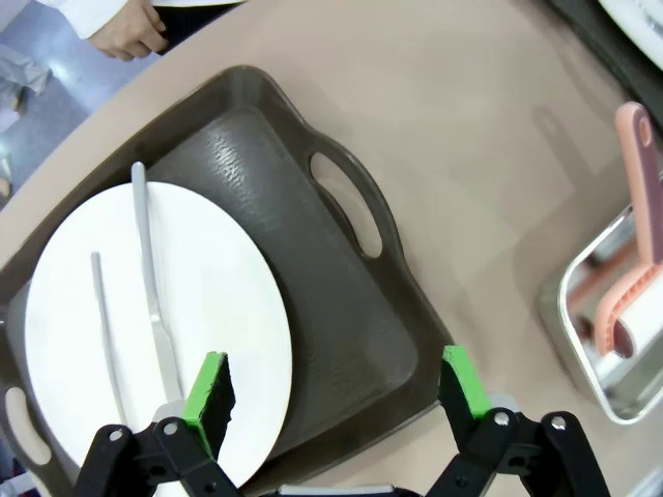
[request] The point at (67,247) to the point at (467,271), how far, in metres?
[reply] Approximately 0.322 metres
[request] Please determine how far apart the point at (419,403) and the point at (234,90) are. Give it in metres.
[reply] Approximately 0.267 metres
[request] How far are the point at (420,22) and the point at (32,201) from each other, in metres?
[reply] Approximately 0.417 metres
[request] Depth reading at the point at (67,247), in metres?
[reply] Approximately 0.267 metres
[request] By how much does the camera's distance to the point at (234,90) exceed its distance to the point at (419,403), in metres?
[reply] Approximately 0.048 metres
[request] Compared with the point at (454,470), is the point at (467,271) closer to the camera?
[reply] No
[request] what is distance of the point at (32,201) to the camera
Give it in metres.
[reply] Approximately 0.301 metres
[request] What is the distance between the camera and the point at (420,22), in metres?
[reply] Approximately 0.283 metres
